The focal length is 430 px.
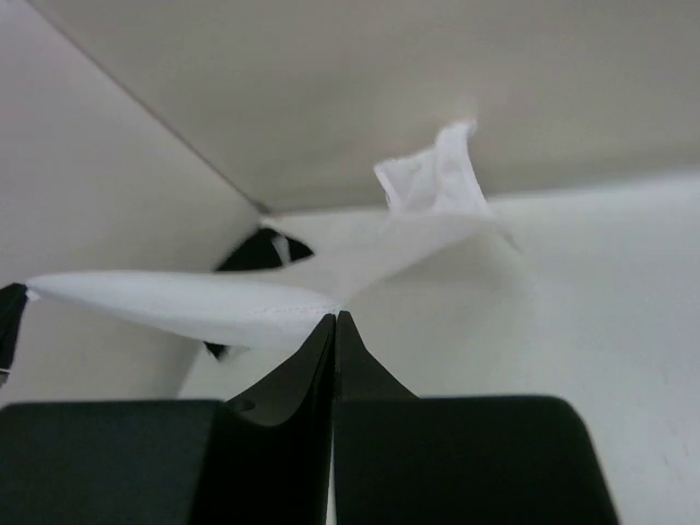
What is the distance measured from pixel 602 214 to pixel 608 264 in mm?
73

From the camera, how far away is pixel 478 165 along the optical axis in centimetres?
66.1

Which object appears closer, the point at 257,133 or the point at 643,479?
the point at 643,479

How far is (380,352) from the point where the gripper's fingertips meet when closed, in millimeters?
486

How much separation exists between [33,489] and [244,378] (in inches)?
29.74

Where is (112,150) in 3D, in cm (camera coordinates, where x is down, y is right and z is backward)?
(-21.6, -44.7, -79.6)

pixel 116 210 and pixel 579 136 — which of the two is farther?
pixel 116 210

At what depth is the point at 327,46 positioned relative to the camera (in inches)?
21.46

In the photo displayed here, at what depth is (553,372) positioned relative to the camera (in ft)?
1.58

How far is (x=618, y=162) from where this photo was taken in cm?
56.3

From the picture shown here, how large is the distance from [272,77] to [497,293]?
44.5 cm

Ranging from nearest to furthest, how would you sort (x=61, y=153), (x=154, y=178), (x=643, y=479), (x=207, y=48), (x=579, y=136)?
(x=643, y=479) → (x=579, y=136) → (x=207, y=48) → (x=61, y=153) → (x=154, y=178)

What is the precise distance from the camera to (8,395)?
67.5 cm

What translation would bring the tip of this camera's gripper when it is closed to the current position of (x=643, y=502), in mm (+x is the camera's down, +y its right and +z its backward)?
(196, 271, -239)

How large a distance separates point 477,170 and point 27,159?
72.2 centimetres

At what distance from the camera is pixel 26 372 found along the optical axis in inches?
27.28

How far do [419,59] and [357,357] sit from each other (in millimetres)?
505

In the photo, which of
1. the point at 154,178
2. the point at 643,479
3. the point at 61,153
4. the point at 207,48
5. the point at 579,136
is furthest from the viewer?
the point at 154,178

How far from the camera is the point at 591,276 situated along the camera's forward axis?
0.52m

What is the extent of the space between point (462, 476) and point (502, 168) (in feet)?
2.23

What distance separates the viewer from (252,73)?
0.64 m

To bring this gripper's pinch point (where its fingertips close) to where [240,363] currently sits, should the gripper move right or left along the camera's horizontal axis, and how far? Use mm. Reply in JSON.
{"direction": "left", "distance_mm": 196}

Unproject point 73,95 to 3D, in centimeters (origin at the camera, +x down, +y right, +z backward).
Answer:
(-29.8, -48.5, -74.2)

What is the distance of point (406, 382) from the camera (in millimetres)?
576

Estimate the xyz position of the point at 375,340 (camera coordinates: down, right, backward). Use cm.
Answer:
(11.0, 3.5, -63.6)

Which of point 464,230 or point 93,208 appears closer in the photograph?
point 464,230

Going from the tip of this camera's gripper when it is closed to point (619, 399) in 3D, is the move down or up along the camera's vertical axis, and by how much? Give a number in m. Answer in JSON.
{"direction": "down", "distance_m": 0.118}
